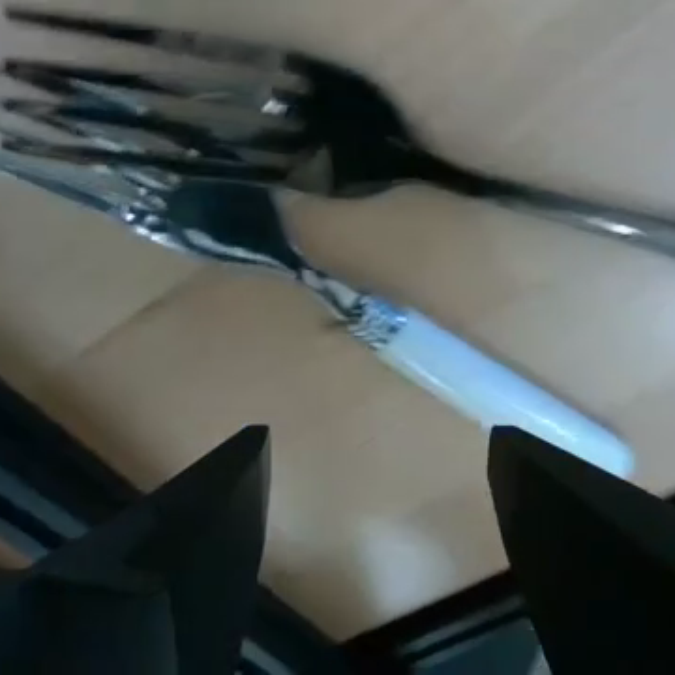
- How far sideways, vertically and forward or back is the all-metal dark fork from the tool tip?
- 0.5 inches left; 2.1 inches up; 0.9 inches forward
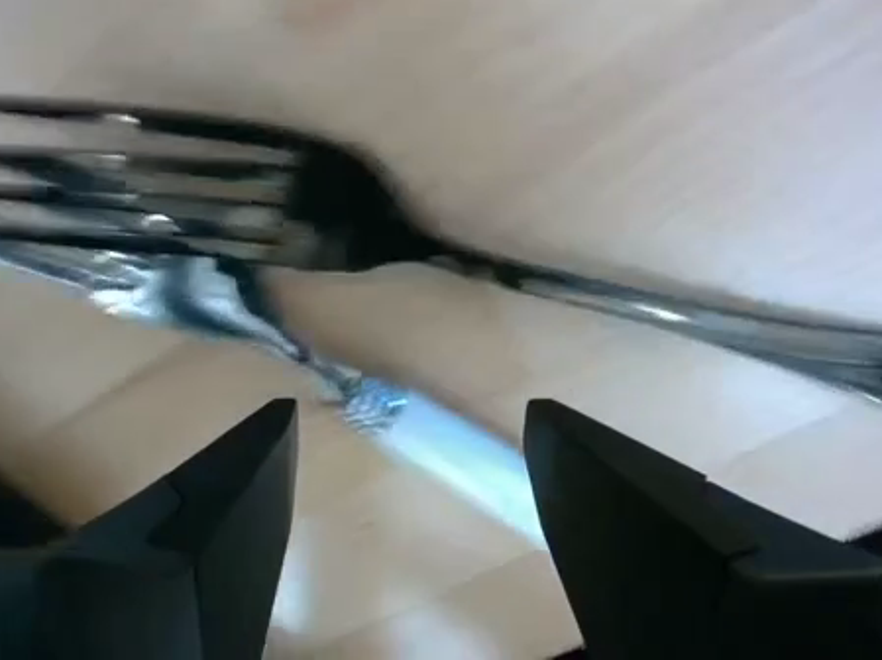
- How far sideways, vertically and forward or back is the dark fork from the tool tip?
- 0.7 inches left; 1.3 inches up; 0.5 inches forward
